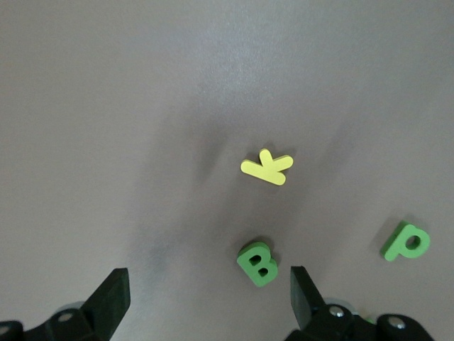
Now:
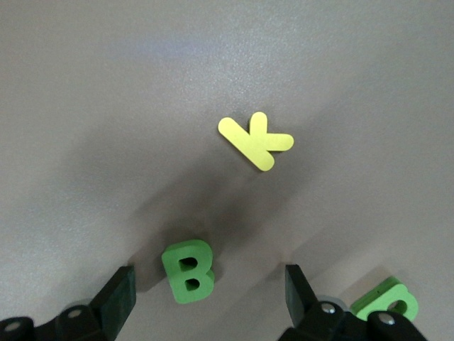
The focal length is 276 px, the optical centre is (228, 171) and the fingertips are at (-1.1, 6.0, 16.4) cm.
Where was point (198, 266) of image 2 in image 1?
[262, 259]
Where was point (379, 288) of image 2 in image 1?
[395, 232]
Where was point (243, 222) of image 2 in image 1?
[281, 220]
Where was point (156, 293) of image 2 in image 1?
[242, 284]
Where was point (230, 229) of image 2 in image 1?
[274, 228]
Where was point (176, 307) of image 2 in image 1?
[259, 290]
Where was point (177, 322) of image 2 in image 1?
[263, 299]
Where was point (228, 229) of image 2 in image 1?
[273, 228]
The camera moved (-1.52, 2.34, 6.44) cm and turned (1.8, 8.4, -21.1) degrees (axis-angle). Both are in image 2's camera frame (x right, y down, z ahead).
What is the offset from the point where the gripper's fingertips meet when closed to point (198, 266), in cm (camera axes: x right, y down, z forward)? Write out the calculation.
In image 1: (262, 259)
Lens distortion: small
Without the rotation = (262, 259) rotated by (-1.8, -8.4, 21.1) degrees = (187, 268)
Parallax in x = 187 − 198 = -11 px
Pixels from centre = 187 − 228 = -41 px
Depth = (focal length × move right − pixels from centre × move ahead) ÷ parallax = (276 × (-1.52) − (-41) × 6.44) ÷ (-11) = (-419.52 − (-264.04)) ÷ (-11) = -155.48 ÷ (-11) = 14.1 cm
Right of the camera = (x − centre x) × depth ÷ focal length = (198 − 228) × 14.1 ÷ 276 = -1.5 cm
Down from the camera = (y − centre y) × depth ÷ focal length = (266 − 171) × 14.1 ÷ 276 = 4.9 cm
From the fingertips = (right, down, depth) − fingertips = (-1.5, 4.9, 14.1) − (-1.1, 6.0, 16.4) = (-0.4, -1.1, -2.3) cm
Would the fingertips close on that exact spot? maybe
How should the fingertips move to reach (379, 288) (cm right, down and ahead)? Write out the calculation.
In image 1: (395, 232)
Lens distortion: small
Without the rotation = (395, 232) rotated by (-1.8, -8.4, 21.1) degrees = (314, 283)
Parallax in x = 314 − 379 = -65 px
Pixels from centre = 314 − 228 = 86 px
Depth = (focal length × move right − pixels from centre × move ahead) ÷ parallax = (276 × (-1.52) − 86 × 6.44) ÷ (-65) = (-419.52 − 553.84) ÷ (-65) = -973.36 ÷ (-65) = 15.0 cm
Right of the camera ≈ 8.3 cm
Down from the camera ≈ 6.5 cm
From the fingertips = (right, down, depth) − fingertips = (8.3, 6.5, 15.0) − (-1.1, 6.0, 16.4) = (9.4, 0.5, -1.4) cm
Would the fingertips close on that exact spot? no
